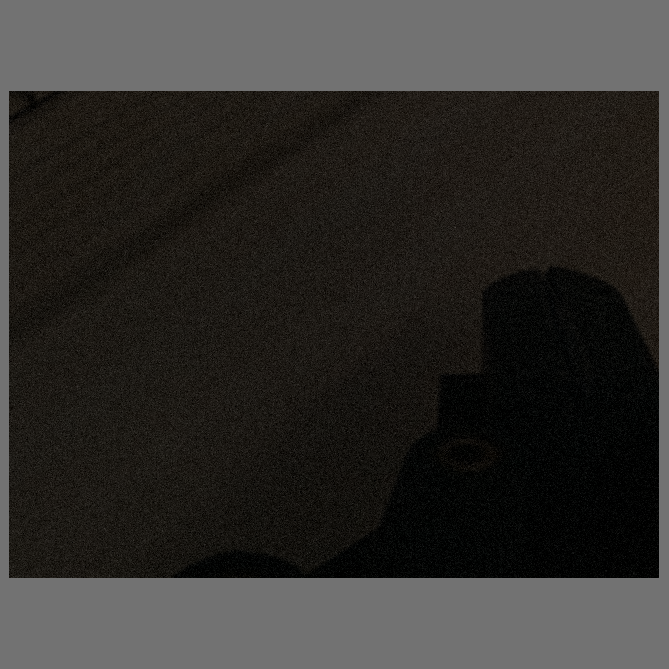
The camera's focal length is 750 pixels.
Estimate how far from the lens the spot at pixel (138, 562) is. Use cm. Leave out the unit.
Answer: 12.5
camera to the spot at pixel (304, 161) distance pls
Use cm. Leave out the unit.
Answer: 14.6
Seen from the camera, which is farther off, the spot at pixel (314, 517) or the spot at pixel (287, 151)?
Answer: spot at pixel (287, 151)
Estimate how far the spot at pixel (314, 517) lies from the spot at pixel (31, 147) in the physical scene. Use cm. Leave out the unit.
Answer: 8.7
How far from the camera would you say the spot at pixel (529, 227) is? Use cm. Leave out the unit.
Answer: 13.8
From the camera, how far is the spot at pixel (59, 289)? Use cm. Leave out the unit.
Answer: 14.1
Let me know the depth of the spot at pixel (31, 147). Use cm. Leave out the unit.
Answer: 15.1
